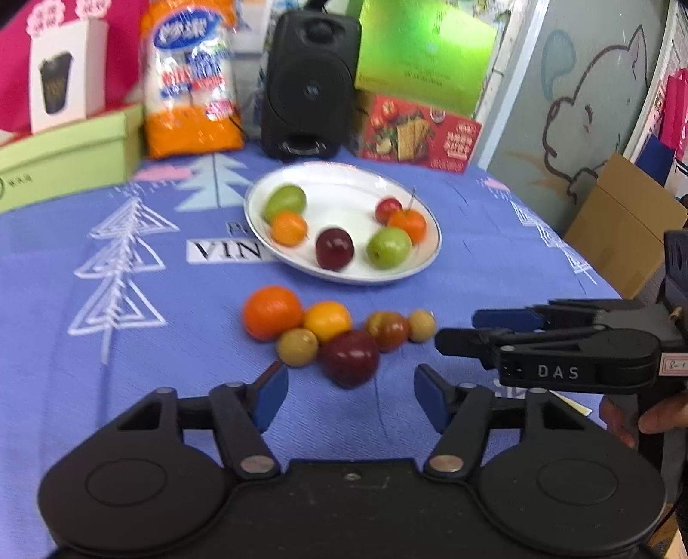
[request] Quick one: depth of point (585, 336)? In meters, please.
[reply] Roughly 0.136 m.
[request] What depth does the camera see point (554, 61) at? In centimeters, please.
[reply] Roughly 52.1 cm.
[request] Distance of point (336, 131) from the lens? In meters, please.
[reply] Roughly 0.416 m.
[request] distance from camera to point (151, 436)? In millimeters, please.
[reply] Roughly 61 mm.
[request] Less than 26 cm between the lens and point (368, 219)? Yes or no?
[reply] No.
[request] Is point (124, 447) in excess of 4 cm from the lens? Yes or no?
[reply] Yes.
